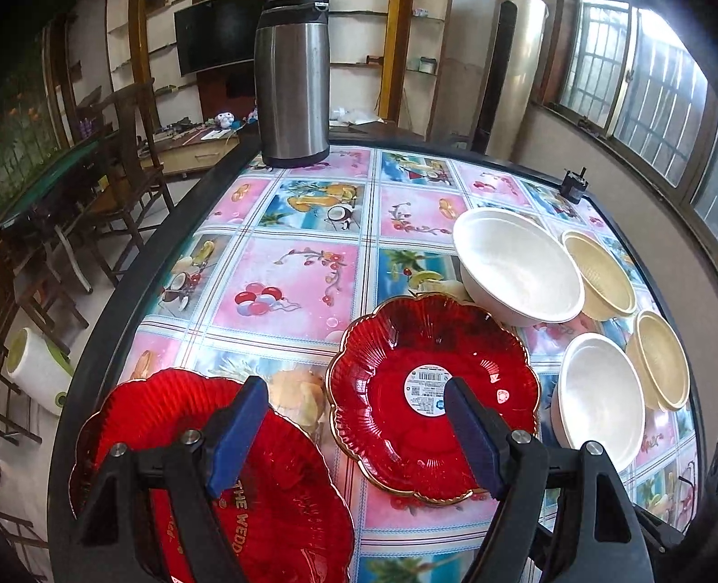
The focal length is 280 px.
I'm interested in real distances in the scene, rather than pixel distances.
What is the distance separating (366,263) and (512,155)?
2.086 meters

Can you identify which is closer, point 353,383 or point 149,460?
point 149,460

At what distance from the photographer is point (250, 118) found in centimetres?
181.3

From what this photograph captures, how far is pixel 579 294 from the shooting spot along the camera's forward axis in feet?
0.679

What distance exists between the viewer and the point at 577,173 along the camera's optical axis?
117.9cm

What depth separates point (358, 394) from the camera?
0.191 metres

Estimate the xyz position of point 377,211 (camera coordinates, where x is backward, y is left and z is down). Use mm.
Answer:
(-352, -24, -104)

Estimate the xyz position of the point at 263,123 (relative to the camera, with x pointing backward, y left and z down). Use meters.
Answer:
(-0.386, 0.156, -0.281)

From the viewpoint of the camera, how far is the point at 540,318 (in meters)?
0.185

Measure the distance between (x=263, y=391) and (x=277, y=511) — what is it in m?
0.103

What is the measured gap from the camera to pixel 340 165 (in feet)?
1.444

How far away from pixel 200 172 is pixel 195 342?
227.8cm

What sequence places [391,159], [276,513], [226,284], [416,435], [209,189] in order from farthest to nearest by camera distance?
[391,159] → [209,189] → [226,284] → [416,435] → [276,513]

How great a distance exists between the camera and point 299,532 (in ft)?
0.385

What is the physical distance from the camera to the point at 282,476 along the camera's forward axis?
0.136 meters

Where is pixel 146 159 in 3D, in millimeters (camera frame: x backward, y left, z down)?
(-1119, 1196, -774)

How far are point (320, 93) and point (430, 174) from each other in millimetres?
231

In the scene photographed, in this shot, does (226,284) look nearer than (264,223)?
Yes

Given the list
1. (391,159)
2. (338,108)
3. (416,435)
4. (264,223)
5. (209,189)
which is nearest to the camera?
(416,435)

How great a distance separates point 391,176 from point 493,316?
298mm

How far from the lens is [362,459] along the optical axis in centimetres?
14.7

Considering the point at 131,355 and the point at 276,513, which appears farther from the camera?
the point at 131,355

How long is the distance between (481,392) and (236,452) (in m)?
0.192
